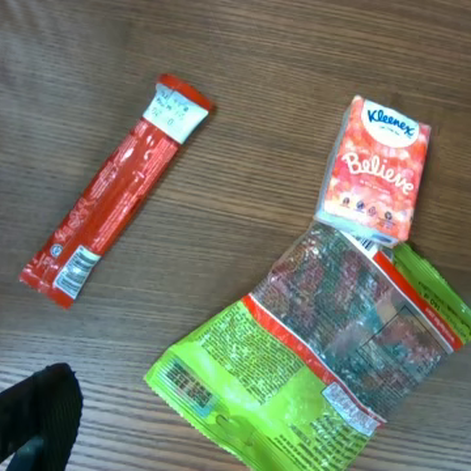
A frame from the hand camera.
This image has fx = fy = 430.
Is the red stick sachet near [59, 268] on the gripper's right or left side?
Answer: left
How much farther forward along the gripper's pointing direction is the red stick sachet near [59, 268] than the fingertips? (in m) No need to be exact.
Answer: 0.15 m
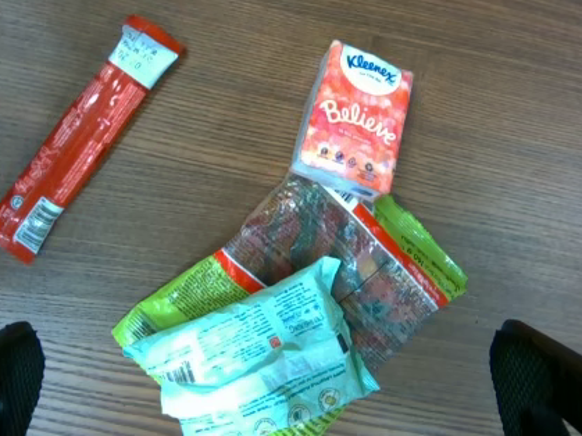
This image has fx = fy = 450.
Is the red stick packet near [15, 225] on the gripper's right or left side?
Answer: left
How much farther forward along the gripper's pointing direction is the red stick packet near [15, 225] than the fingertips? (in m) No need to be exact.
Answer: 0.14 m
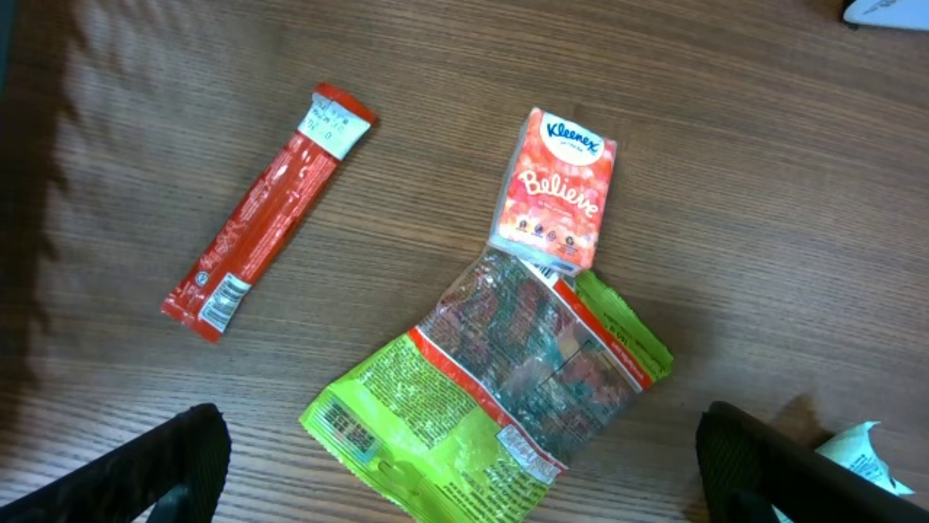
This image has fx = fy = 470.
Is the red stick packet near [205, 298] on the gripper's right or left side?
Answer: left
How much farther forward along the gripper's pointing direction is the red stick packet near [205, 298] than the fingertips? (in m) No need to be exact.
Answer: 0.15 m
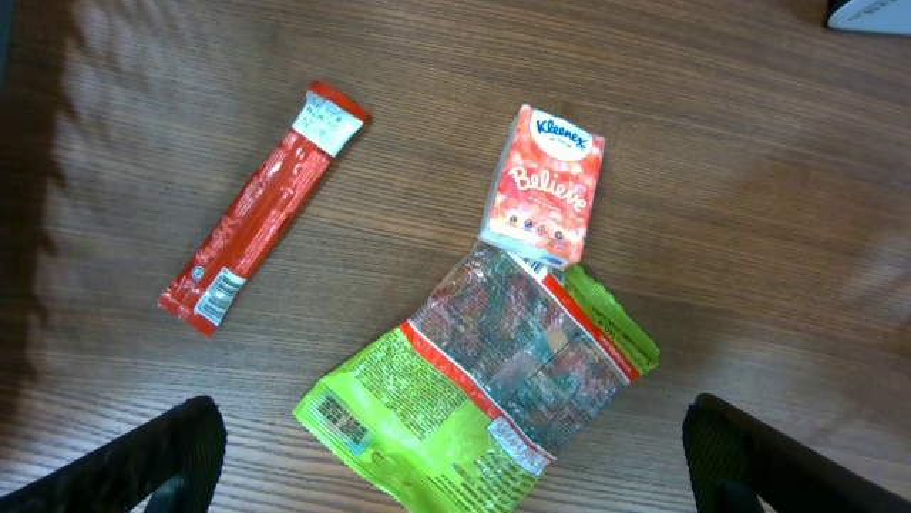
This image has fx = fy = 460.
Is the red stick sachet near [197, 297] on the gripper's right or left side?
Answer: left
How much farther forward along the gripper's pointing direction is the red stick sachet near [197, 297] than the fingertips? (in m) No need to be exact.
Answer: 0.15 m
